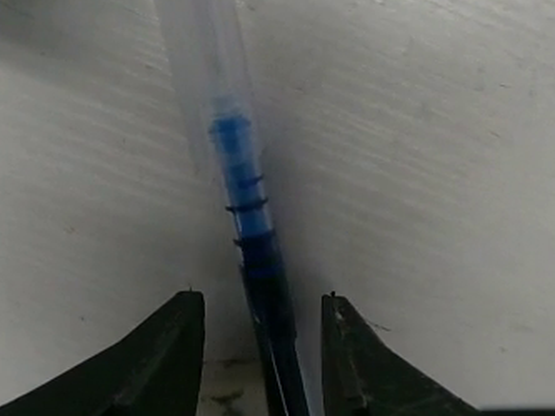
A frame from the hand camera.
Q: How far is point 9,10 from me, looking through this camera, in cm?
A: Approximately 13.4 centimeters.
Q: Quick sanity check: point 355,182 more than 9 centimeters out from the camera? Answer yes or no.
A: Yes
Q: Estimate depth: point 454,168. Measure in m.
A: Point 454,168 sits about 0.143 meters away.
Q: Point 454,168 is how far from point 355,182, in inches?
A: They're about 0.9 inches apart.
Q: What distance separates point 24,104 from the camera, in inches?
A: About 5.5 inches.
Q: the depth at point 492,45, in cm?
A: It's 13.4 centimeters away.
